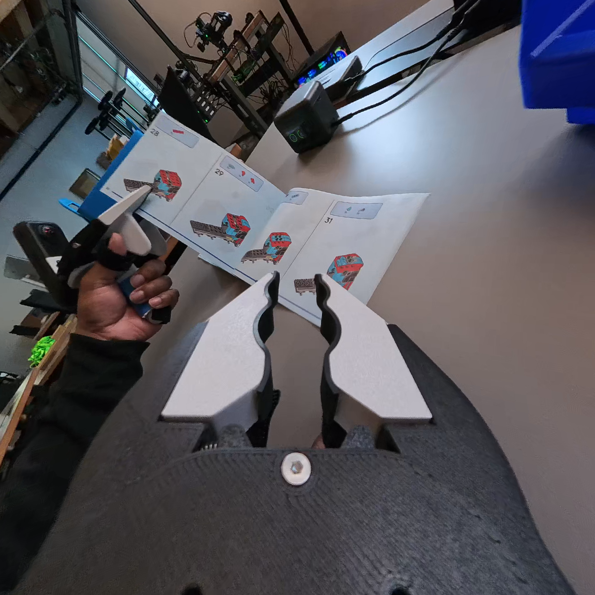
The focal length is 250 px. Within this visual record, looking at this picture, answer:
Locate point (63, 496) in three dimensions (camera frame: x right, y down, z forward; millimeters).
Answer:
(-229, 195, 244)

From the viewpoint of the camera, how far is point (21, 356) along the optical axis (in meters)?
4.715

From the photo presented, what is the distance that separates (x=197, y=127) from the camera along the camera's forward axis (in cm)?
120.9

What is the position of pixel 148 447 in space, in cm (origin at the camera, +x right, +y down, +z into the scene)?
(-3.4, 3.4, 5.7)

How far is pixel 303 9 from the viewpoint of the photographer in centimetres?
227.0

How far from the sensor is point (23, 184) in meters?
4.631

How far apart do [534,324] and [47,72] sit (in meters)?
7.768

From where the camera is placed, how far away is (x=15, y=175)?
4.598 meters

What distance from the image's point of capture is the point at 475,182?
0.171m

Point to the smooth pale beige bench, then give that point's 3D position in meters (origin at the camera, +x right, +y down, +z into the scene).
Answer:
(482, 257), at (0.107, -0.023, 0.145)

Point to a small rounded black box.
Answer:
(306, 116)

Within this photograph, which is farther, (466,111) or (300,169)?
(300,169)

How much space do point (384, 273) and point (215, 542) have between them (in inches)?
6.76

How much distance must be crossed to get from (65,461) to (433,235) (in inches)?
15.73

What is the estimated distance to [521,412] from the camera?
0.105 metres

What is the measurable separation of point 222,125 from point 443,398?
183.55 inches

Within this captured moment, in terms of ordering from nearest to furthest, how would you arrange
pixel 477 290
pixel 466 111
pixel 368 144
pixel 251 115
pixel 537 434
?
pixel 537 434 → pixel 477 290 → pixel 466 111 → pixel 368 144 → pixel 251 115

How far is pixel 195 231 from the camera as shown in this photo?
29.5cm

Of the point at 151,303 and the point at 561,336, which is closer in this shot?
the point at 561,336
